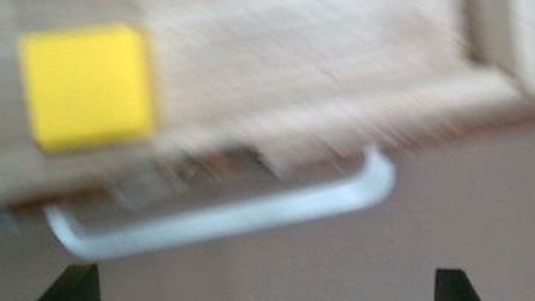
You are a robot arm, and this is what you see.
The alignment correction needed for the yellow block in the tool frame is 8.8 cm to the left and 4.8 cm up.
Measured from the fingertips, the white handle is 12.0 cm away.
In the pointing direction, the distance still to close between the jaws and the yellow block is 9.8 cm.
